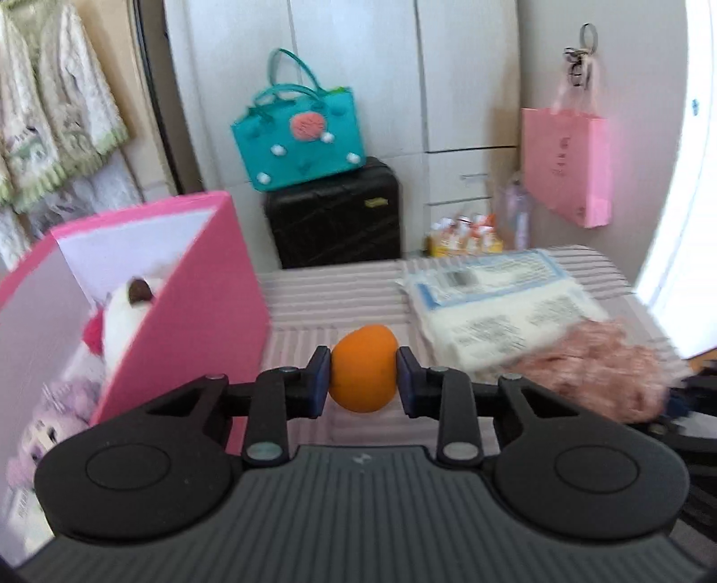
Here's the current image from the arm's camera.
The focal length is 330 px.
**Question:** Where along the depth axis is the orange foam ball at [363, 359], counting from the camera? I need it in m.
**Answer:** 0.142m.

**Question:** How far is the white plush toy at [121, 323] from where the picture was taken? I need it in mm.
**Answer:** 168mm.

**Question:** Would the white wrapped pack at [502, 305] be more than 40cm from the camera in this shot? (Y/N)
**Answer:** N.

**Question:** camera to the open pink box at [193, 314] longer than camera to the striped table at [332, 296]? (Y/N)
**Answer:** N.

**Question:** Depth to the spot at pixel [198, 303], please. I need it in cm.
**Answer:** 14.7cm.

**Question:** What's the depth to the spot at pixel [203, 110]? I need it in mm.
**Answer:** 800mm.

